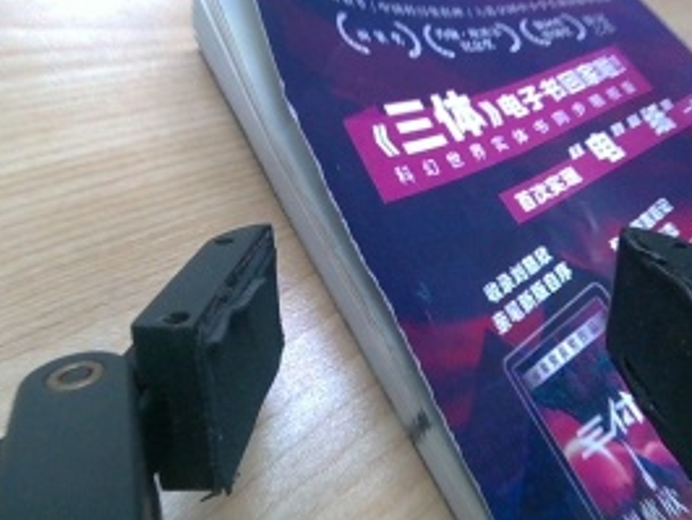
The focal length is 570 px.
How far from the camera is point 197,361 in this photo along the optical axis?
0.073 m

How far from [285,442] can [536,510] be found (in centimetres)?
5.2

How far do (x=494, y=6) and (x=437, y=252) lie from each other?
11.6 cm

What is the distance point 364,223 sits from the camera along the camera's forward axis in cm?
12.5

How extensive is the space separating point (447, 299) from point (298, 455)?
4.5 cm

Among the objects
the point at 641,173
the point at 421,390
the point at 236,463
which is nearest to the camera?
the point at 236,463

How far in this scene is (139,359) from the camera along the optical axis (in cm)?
7.4

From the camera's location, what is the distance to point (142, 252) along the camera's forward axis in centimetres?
13.5

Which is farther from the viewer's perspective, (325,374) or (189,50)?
(189,50)

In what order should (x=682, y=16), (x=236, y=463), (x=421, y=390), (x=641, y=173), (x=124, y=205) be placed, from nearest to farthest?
(x=236, y=463), (x=421, y=390), (x=124, y=205), (x=641, y=173), (x=682, y=16)

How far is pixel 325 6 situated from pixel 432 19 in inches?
1.69

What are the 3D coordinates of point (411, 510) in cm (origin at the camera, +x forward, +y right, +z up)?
(11.4, 1.4, -5.1)

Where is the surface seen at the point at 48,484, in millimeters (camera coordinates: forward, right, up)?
(57, -28, -22)

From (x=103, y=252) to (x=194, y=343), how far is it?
0.235ft

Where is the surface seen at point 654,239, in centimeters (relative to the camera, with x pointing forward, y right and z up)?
(9.1, 5.2, 0.4)

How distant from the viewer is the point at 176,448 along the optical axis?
0.077 metres

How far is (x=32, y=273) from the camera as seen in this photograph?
0.419ft

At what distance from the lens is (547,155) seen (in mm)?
161

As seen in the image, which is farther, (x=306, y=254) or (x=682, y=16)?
(x=682, y=16)

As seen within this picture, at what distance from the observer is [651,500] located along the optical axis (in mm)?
111

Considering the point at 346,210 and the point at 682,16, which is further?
the point at 682,16

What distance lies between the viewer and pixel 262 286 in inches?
3.63

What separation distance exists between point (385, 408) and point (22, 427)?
0.248 ft
